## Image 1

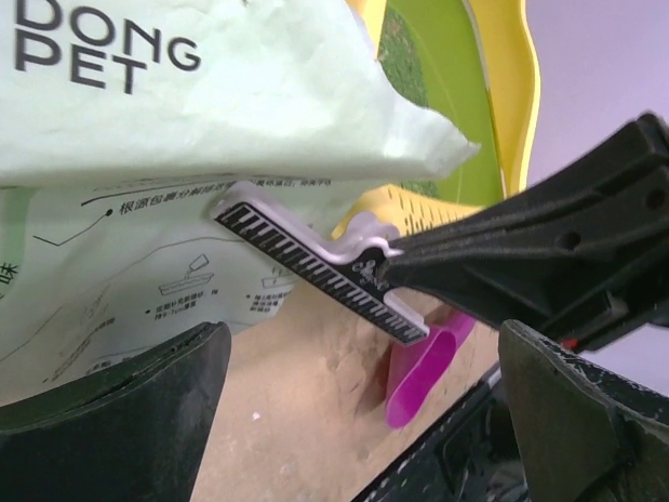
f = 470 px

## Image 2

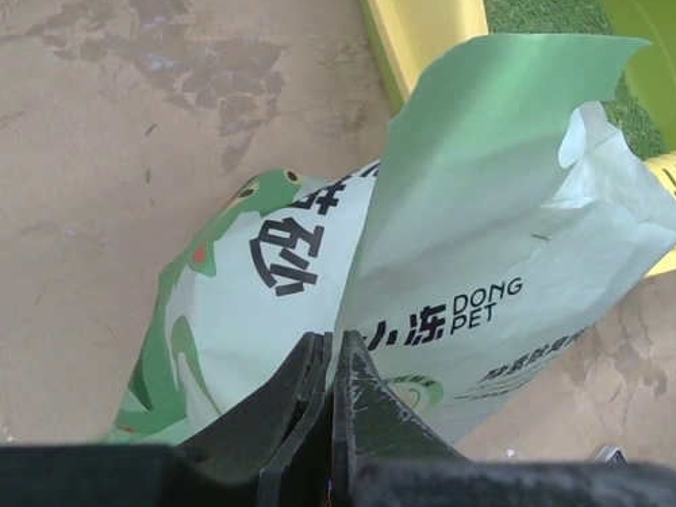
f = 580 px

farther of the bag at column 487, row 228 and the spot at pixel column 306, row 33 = the spot at pixel column 306, row 33
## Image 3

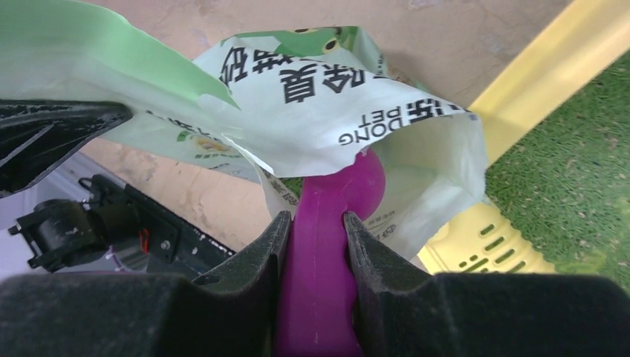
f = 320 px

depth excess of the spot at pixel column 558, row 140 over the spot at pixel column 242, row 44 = 72 millimetres
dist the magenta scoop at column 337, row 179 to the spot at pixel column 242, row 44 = 122 millimetres
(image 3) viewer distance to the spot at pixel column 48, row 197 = 617 millimetres
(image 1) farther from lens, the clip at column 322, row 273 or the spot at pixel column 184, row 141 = the clip at column 322, row 273
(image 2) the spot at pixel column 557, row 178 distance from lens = 174 millimetres
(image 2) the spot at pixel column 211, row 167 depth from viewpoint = 402 millimetres
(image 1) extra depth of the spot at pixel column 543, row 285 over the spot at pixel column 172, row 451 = 84 millimetres
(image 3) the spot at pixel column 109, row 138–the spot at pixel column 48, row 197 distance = 561 millimetres
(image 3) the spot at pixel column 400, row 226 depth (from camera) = 180 millimetres
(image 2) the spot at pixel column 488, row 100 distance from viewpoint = 135 millimetres
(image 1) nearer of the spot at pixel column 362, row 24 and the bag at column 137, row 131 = the bag at column 137, row 131
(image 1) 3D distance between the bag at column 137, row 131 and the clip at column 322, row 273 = 124 millimetres
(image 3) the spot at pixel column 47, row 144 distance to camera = 175 millimetres
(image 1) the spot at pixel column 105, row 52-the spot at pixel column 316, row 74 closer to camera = the spot at pixel column 105, row 52
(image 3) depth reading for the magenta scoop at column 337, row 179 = 156 millimetres
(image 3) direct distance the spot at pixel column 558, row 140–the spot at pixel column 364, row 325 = 302 millimetres
